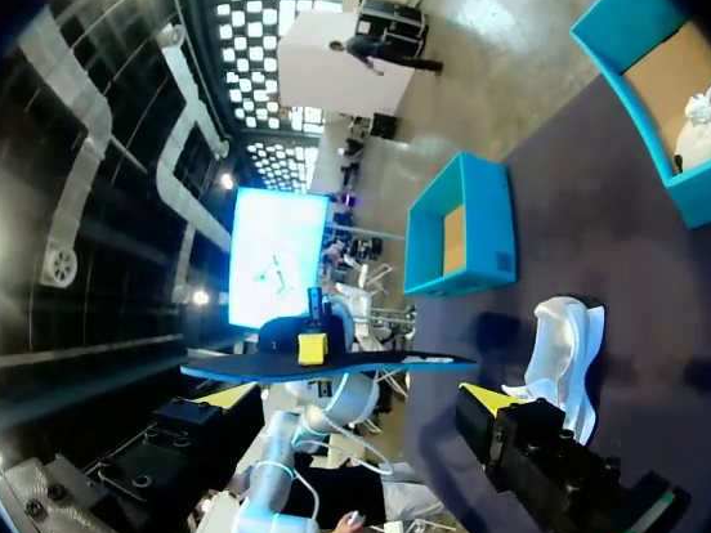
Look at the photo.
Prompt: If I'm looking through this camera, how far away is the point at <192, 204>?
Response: 5.72 m

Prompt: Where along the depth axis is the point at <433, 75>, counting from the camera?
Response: 3.36 m

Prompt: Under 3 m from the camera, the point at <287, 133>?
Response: No

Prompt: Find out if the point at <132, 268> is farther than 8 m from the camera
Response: No

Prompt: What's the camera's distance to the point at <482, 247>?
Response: 0.52 m

